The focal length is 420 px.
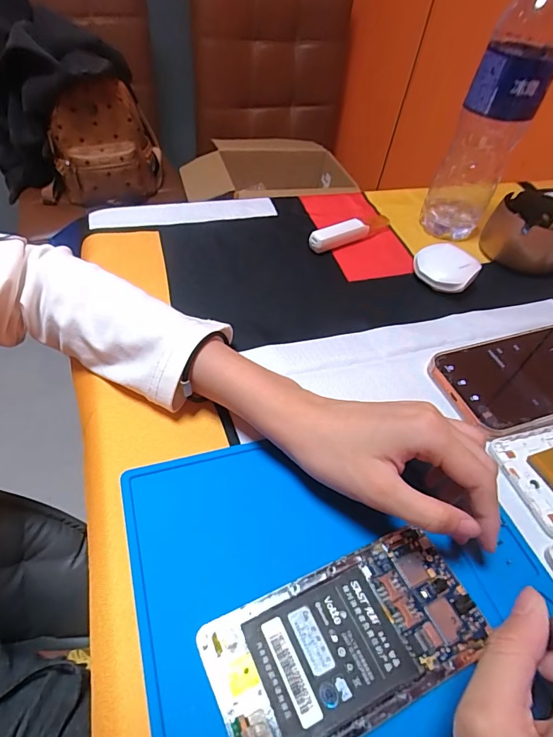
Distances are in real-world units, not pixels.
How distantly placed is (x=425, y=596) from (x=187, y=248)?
1.227 feet

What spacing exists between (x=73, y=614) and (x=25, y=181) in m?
1.15

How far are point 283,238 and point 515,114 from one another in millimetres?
236

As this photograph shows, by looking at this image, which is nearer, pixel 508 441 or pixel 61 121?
pixel 508 441

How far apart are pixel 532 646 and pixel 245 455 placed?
17.3 centimetres

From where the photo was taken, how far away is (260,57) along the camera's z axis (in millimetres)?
1106

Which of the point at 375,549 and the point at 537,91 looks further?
the point at 537,91

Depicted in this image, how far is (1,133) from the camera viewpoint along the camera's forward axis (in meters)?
1.02

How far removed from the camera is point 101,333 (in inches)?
11.24

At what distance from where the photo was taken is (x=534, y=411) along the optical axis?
320 mm

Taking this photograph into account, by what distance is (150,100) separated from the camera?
1198mm

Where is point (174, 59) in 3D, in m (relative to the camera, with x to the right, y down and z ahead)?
(-0.262, -0.776, 1.095)

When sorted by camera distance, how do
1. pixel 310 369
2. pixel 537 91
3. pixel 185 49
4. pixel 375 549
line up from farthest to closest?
pixel 185 49, pixel 537 91, pixel 310 369, pixel 375 549

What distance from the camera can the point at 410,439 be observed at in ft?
0.72

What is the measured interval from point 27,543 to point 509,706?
1.437 feet

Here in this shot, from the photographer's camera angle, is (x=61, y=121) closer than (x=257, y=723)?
No

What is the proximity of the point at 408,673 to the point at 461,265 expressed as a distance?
342mm

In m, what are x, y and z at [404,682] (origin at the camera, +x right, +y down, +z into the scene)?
(0.061, 0.153, 0.197)

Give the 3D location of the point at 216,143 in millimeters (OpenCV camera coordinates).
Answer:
(-154, -555, 1072)

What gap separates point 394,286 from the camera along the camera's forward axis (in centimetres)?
43.0

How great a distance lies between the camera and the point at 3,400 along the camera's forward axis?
45.42 inches

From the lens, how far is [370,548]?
23.8 cm

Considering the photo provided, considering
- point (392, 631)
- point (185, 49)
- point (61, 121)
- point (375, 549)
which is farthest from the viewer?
point (185, 49)
